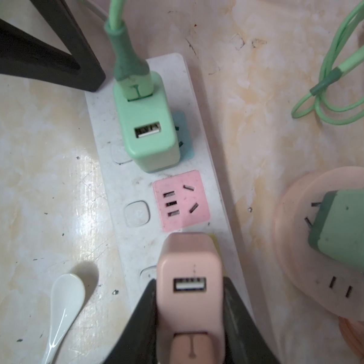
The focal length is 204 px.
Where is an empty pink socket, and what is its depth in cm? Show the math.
Position in the image: (180, 202)
Edges: (174, 176), (188, 226)
Size in pixels = √((188 − 174)² + (226 − 176)²) = 52 px
Physical size ≈ 3.4 cm
Depth = focal length × physical size ÷ size in pixels = 204 × 3.4 ÷ 52 = 13.3 cm
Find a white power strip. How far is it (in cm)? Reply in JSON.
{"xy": [108, 176], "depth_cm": 14.1}
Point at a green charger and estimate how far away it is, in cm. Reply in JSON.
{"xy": [148, 138], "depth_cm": 9.8}
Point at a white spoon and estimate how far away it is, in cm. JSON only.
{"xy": [65, 303], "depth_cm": 15.1}
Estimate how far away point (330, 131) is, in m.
0.184
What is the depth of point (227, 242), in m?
0.140
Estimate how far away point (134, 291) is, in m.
0.134
